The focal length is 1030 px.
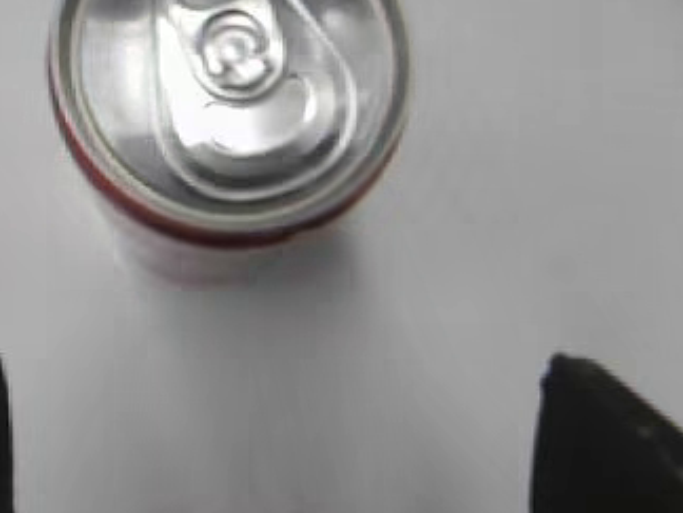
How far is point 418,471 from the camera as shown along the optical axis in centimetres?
31.4

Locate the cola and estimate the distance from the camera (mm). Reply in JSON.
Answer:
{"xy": [230, 68], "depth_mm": 173}

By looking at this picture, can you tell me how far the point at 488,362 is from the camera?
0.32 m

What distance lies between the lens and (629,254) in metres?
0.34

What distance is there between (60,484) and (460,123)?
163mm

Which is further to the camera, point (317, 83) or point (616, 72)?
point (616, 72)

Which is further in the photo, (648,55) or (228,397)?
(648,55)

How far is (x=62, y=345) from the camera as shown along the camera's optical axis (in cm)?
29.7

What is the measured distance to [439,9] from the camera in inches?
13.36

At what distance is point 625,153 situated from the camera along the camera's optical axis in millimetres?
346

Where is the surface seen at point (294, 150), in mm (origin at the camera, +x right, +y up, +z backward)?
(-8, 18, -173)

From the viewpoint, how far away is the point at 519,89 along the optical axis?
1.119ft

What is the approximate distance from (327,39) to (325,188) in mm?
26

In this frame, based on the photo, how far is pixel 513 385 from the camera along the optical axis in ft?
1.06

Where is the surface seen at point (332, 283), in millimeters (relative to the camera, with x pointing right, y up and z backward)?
(-3, -8, -317)

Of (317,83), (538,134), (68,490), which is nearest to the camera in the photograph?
(317,83)

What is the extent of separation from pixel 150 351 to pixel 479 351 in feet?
0.33

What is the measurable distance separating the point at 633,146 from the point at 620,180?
0.042 feet
